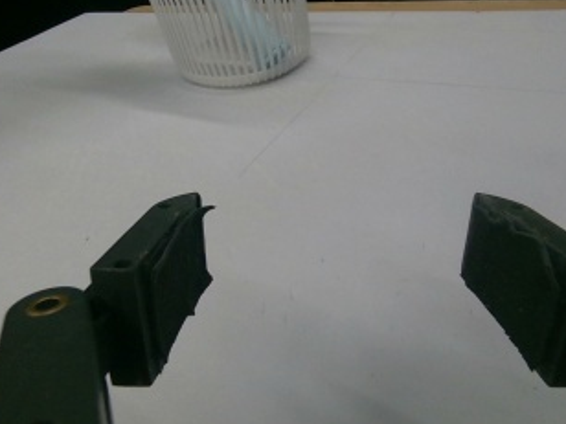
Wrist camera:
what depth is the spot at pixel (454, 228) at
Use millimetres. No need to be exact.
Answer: 179 millimeters from the camera.
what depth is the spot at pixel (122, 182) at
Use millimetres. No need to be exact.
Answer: 258 millimeters from the camera.
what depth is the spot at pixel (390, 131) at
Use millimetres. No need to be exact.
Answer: 245 millimeters from the camera.
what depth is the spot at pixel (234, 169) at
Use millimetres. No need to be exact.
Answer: 245 millimeters from the camera.
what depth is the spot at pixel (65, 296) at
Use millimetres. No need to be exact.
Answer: 72 millimeters from the camera.
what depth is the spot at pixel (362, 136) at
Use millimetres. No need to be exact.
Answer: 246 millimeters from the camera.
